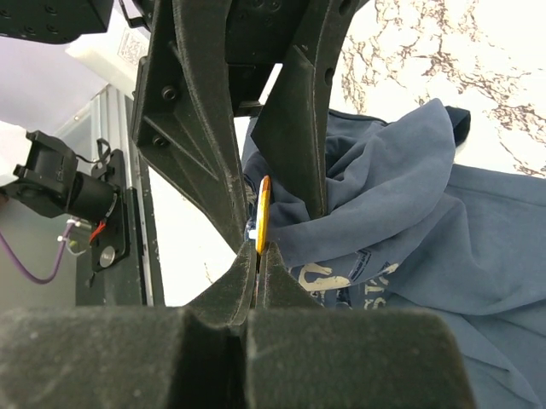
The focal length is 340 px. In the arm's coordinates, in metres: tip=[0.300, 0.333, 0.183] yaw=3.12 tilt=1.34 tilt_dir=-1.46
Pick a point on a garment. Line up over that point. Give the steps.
Garment: pixel (421, 230)
Going straight down, the gripper lands at: (307, 274)
Error right in the image ≈ 0.061 m
Error up in the image ≈ 0.026 m
Image right, in the arm's axes = (cos(yaw), sin(yaw)) = (cos(3.12), sin(3.12)) = (-1.000, 0.022)
Image up, in the arm's axes = (-sin(yaw), cos(yaw)) = (-0.022, -1.000)
Move = error right × image right + error up × image up = 0.061 × (-1.000, 0.022) + 0.026 × (-0.022, -1.000) = (-0.062, -0.025) m
Target = tip + move = (0.300, 0.333) + (-0.062, -0.025) = (0.238, 0.308) m
Distance to move = √((-0.062)² + (-0.025)²) = 0.067 m
Lined up already (within 0.02 m)? 0.067 ≥ 0.02, so no
